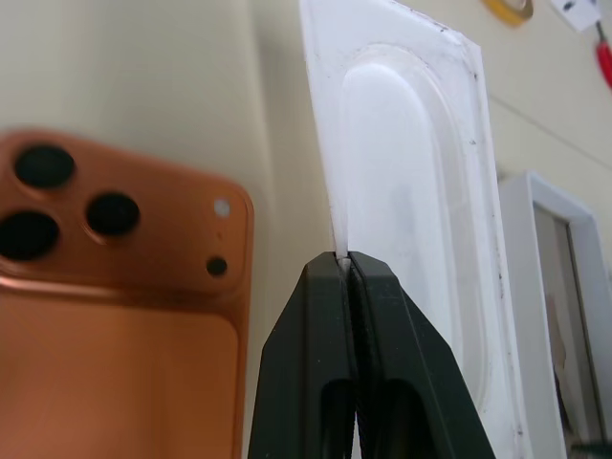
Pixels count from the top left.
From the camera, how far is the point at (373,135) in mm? The camera's distance to the point at (373,135) comes out to 142 mm.
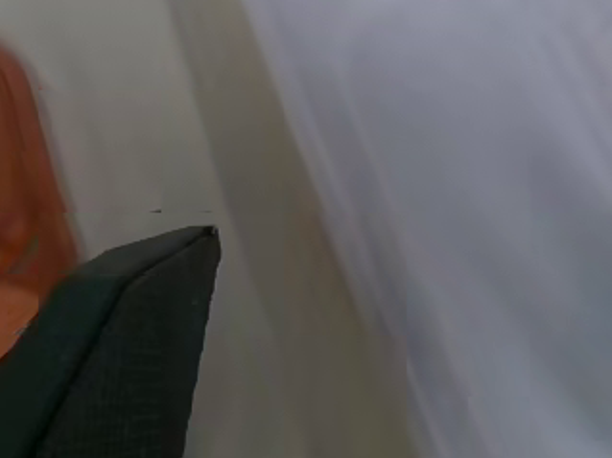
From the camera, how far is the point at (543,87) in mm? The camera's distance to the point at (543,87) comes out to 179 mm.
